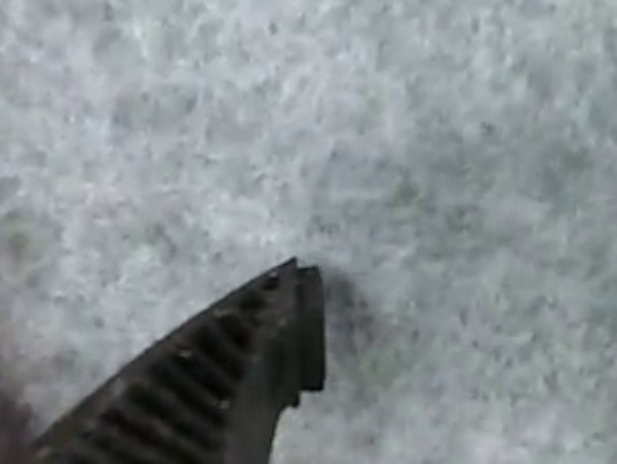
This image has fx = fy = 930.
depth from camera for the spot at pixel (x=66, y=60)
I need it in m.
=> Looks like 0.118 metres.
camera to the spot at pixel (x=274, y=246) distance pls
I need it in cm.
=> Approximately 12.4 centimetres.
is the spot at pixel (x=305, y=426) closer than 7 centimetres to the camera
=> Nope
